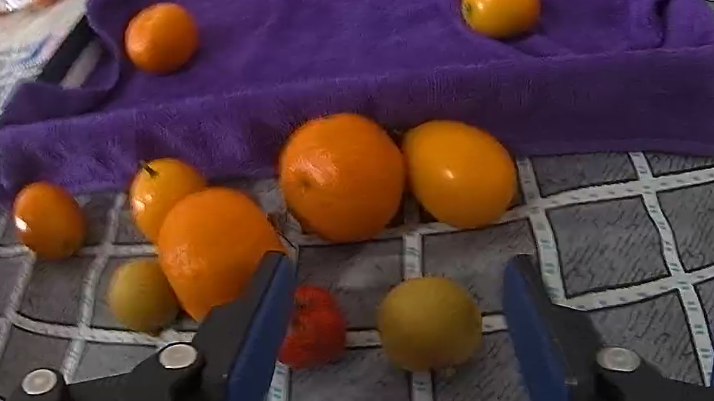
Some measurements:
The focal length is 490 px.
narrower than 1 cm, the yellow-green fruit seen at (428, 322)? no
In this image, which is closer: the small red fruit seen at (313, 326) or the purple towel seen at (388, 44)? small red fruit
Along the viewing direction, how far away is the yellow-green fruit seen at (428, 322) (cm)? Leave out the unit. 11.8
